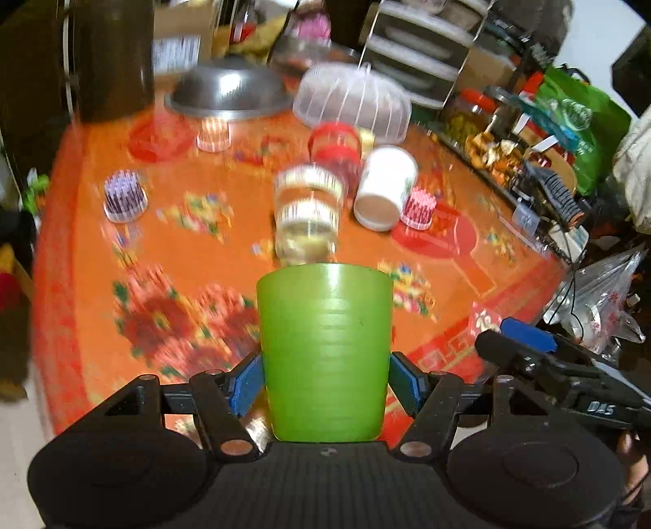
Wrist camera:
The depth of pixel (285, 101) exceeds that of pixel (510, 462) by 449 mm.
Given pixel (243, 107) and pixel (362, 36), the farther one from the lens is pixel (362, 36).
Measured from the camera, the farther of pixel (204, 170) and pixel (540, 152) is pixel (540, 152).
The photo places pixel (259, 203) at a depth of 328 mm.
